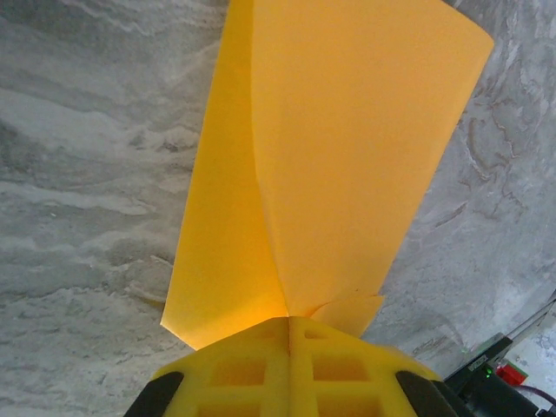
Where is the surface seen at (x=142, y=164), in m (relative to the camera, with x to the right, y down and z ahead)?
(-0.028, -0.009, 0.067)

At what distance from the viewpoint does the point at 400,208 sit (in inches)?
5.06

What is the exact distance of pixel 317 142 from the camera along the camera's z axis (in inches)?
3.57

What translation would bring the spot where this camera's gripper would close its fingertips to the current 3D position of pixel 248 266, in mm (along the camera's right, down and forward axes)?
(-11, -19, 1)

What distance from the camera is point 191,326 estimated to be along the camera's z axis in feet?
0.308

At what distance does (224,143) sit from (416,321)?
0.182 metres

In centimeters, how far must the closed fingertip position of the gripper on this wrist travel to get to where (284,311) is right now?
1.8

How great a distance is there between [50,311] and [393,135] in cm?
10.1

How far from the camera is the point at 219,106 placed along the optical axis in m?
0.071

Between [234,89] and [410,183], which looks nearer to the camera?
[234,89]

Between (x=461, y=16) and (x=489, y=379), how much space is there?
0.412m

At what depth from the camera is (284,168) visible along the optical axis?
0.088 m

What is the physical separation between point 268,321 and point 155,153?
0.048 m

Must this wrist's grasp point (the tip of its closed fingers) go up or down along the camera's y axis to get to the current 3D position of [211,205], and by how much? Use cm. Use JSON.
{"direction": "up", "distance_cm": 3.6}

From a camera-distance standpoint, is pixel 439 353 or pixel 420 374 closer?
pixel 420 374

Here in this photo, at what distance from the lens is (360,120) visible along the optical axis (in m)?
0.095

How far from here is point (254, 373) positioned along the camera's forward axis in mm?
72

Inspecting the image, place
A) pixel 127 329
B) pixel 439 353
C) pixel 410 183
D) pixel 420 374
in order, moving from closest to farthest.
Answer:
1. pixel 420 374
2. pixel 127 329
3. pixel 410 183
4. pixel 439 353

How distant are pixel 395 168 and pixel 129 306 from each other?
0.090 meters

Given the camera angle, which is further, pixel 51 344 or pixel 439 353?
pixel 439 353

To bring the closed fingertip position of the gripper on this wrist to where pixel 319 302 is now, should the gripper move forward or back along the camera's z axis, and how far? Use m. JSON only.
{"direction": "forward", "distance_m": 0.030}

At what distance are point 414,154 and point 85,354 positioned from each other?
113 millimetres

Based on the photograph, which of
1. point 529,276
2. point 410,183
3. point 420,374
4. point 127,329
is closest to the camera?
point 420,374

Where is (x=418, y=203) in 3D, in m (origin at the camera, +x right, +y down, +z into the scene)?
(0.054, -0.002, 0.135)

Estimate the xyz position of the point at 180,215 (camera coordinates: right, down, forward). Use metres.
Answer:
(-0.023, 0.002, 0.078)

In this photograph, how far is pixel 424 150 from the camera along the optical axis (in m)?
0.120

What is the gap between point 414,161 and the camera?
0.119 meters
